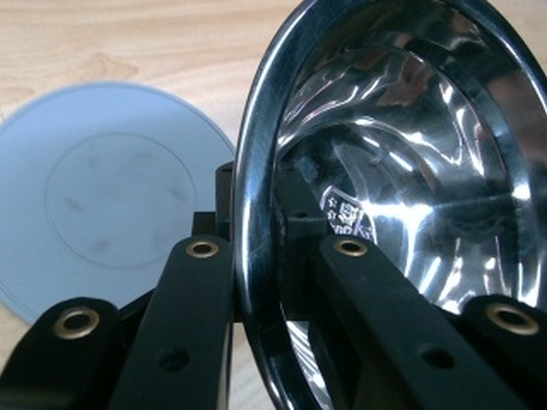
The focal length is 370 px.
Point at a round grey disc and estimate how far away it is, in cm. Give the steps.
Location: (93, 178)
Opposite edges: (4, 302), (163, 92)
Size in the image = √((163 − 4)² + (302 − 92)²) = 263 px
True size ≈ 15.3 cm
Depth = focal length × true size / size in the image = 370 × 15.3 / 263 = 21.5 cm
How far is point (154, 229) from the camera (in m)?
0.215
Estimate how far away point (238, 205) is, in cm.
8.3
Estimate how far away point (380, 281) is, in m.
0.068
